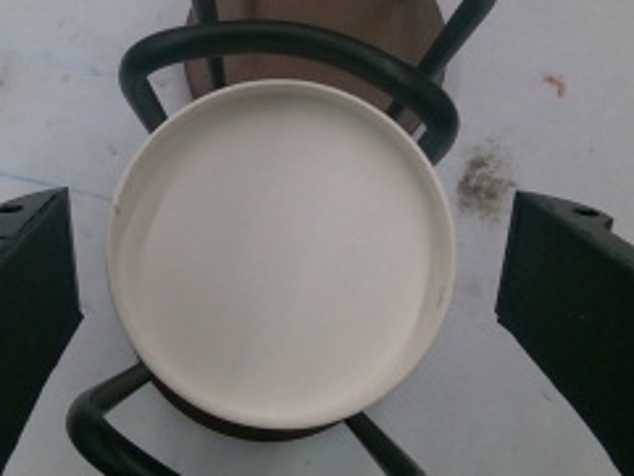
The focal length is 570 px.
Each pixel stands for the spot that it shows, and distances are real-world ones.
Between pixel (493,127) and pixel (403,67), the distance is 5.9 inches.
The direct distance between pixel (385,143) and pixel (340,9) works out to 6.3 inches.
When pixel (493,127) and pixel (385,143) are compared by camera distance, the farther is pixel (493,127).
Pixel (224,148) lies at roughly 3.8 inches from the camera.
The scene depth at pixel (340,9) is 9.2 inches.
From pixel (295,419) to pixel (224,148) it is 1.8 inches.
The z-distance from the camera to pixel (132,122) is 9.1 inches.
